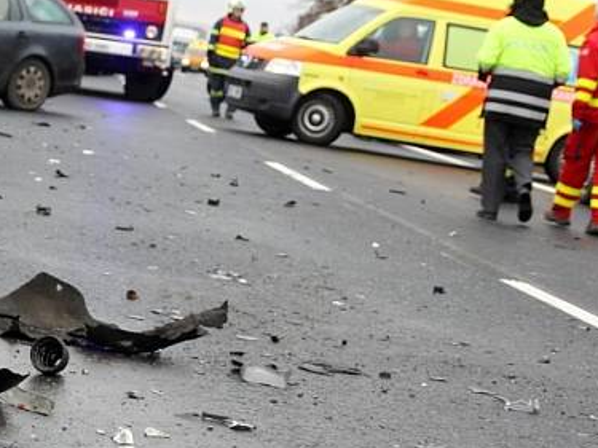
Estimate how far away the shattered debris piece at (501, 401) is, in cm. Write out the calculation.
Edge pixels: (469, 392), (541, 408)
Actual span ~ 26.1 cm
Apparent span = sqrt((541 - 469)**2 + (408 - 392)**2) = 74 px
Focal length ~ 1850 px
Depth = focal length * actual span / apparent span = 1850 * 26.1 / 74 = 652.5 cm
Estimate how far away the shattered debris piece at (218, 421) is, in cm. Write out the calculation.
Edge pixels: (188, 412), (255, 430)
Actual span ~ 21.0 cm
Apparent span = sqrt((255 - 188)**2 + (430 - 412)**2) = 69 px
Depth = focal length * actual span / apparent span = 1850 * 21.0 / 69 = 563.0 cm
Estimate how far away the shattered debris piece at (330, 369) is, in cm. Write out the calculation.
Edge pixels: (296, 366), (364, 374)
Actual span ~ 25.0 cm
Apparent span = sqrt((364 - 296)**2 + (374 - 366)**2) = 68 px
Depth = focal length * actual span / apparent span = 1850 * 25.0 / 68 = 680.1 cm
